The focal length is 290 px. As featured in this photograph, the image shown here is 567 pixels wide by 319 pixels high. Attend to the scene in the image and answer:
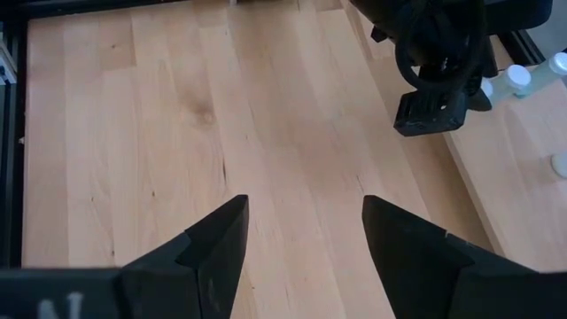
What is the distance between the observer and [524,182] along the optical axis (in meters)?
0.335

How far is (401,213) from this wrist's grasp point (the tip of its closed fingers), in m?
0.034

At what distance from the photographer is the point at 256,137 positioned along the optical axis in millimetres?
380

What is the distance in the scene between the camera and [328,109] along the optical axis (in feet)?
1.317

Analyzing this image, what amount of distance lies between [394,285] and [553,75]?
1.305 feet

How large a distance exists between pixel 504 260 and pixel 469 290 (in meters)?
0.011

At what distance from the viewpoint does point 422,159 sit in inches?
15.17

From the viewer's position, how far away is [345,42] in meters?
0.441

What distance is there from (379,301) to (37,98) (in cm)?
50.2

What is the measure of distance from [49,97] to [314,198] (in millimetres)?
376

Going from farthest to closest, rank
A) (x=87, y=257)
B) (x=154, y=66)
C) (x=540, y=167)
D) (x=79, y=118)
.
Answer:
(x=154, y=66) → (x=79, y=118) → (x=540, y=167) → (x=87, y=257)

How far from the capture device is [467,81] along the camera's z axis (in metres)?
0.227

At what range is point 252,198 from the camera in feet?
1.162

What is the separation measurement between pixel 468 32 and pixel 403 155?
18.8 centimetres

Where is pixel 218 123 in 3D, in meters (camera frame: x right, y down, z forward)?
(-0.087, -0.046, 0.384)

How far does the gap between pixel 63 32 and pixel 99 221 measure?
0.290m

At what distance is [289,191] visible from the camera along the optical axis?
360 millimetres

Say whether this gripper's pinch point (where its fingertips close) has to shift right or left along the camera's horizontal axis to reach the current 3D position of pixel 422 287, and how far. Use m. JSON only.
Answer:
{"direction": "right", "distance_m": 0.024}

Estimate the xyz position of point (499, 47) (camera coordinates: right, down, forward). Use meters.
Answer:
(0.347, -0.178, 0.458)

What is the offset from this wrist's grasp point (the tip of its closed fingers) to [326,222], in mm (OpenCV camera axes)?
(41, 60, 241)

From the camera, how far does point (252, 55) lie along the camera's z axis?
0.422 metres

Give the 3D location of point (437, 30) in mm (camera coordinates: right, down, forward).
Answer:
(121, -101, 225)

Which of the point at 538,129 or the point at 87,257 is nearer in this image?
the point at 87,257

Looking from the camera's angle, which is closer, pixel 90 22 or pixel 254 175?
pixel 254 175

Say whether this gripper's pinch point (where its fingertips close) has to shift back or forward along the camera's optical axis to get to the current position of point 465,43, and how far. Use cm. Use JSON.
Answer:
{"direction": "forward", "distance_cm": 11.9}

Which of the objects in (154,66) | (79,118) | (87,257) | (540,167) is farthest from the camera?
(154,66)
